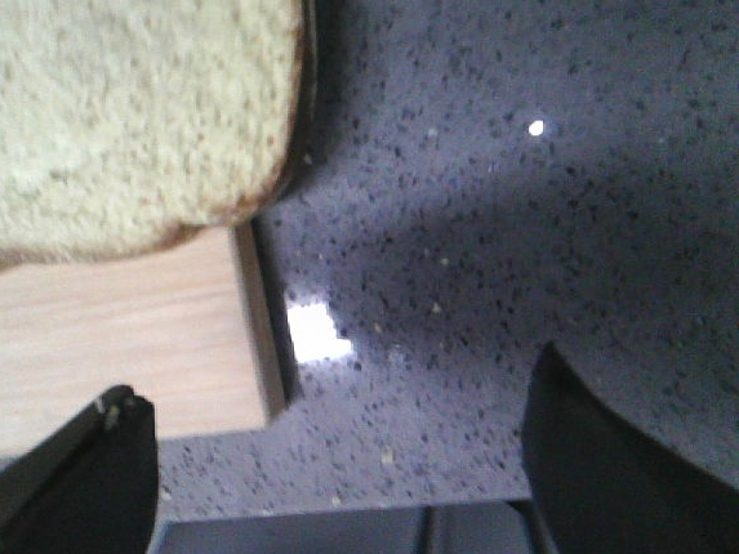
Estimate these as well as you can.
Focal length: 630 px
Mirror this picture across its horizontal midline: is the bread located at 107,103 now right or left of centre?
left
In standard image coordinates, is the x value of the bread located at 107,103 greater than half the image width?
no
